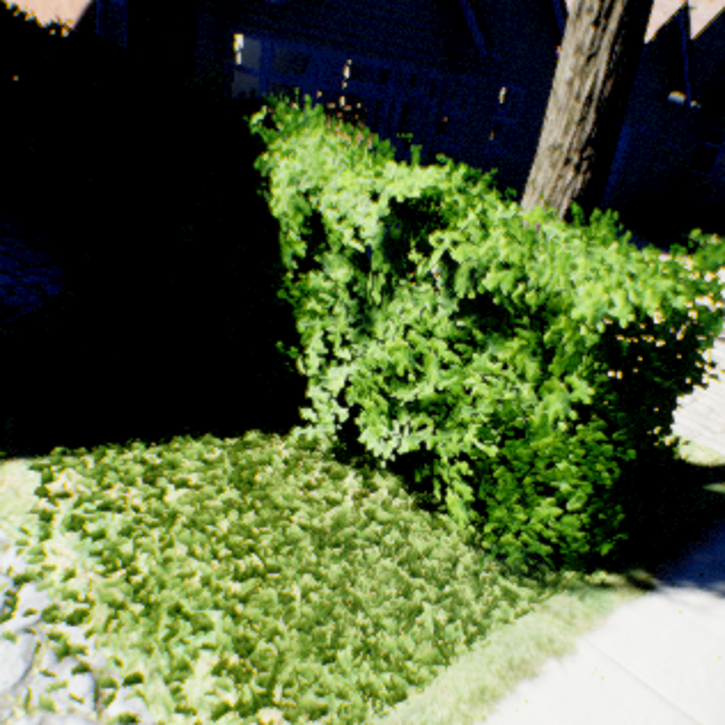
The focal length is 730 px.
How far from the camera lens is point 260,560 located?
15.0 feet

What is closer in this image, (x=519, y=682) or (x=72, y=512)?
(x=519, y=682)

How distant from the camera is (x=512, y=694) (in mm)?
3735

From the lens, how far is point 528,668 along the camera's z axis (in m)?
3.92

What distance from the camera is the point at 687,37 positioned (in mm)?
19304

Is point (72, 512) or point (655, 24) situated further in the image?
point (655, 24)

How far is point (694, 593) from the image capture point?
480 centimetres

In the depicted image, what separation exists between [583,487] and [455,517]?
3.07 feet

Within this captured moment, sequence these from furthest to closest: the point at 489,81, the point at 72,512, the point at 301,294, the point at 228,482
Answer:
the point at 489,81 → the point at 301,294 → the point at 228,482 → the point at 72,512

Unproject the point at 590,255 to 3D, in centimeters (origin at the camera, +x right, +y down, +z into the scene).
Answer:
(130, -59, 409)

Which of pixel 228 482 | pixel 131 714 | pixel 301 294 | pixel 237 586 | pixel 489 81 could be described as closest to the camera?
pixel 131 714

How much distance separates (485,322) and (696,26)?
73.7 ft

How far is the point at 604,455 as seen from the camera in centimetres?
408

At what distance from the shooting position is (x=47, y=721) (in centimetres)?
334

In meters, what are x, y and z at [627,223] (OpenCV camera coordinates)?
(7.08, -3.60, 19.15)

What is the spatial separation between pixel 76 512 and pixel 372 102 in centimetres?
2629

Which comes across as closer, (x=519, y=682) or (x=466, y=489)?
(x=519, y=682)

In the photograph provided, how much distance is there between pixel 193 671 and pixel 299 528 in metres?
1.30

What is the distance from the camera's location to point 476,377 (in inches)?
187

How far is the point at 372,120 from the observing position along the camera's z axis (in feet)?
94.1

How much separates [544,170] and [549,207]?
0.89 ft

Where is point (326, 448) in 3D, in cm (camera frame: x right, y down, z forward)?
(-26, 72, 592)

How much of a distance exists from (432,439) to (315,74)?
934 cm
